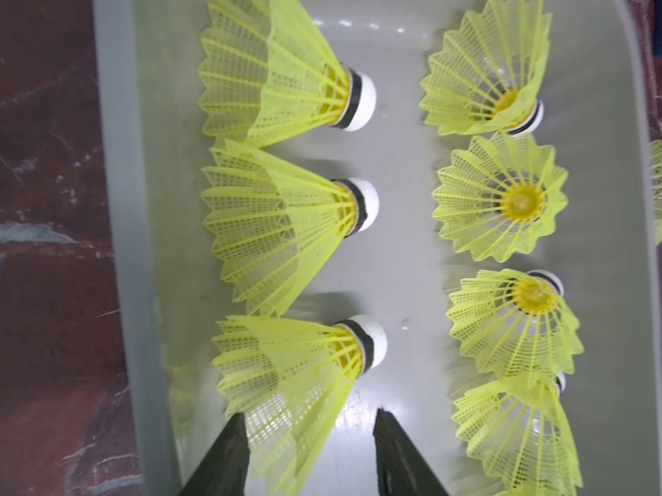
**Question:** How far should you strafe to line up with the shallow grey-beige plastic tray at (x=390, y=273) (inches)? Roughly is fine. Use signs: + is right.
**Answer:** 2

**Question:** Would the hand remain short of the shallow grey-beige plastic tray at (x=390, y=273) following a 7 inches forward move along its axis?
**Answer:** No

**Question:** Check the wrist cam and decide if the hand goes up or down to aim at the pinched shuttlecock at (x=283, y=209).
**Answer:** up

